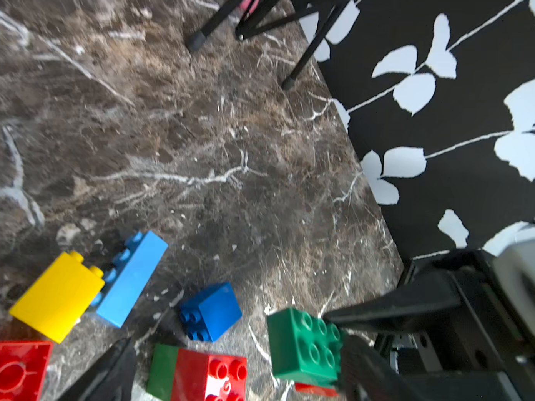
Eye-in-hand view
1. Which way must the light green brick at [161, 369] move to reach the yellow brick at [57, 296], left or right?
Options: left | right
left
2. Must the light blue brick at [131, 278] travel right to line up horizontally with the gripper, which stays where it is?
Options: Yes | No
Yes
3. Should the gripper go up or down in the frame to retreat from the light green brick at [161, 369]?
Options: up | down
up
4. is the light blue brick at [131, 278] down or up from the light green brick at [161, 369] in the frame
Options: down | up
up
